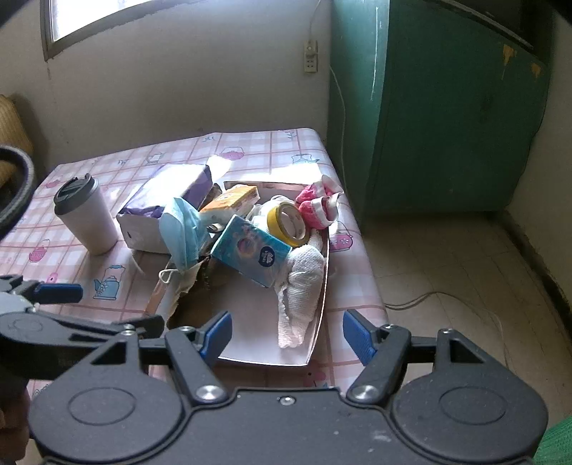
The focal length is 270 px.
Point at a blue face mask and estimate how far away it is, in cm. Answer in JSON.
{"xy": [183, 233], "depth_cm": 28.7}
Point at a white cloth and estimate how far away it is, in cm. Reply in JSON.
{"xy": [299, 283], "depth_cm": 27.6}
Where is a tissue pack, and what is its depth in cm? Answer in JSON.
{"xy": [243, 246], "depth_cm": 28.4}
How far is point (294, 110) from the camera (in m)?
1.185
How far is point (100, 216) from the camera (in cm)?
33.1
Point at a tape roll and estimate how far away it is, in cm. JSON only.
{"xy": [286, 225], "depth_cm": 32.9}
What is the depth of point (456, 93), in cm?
58.8
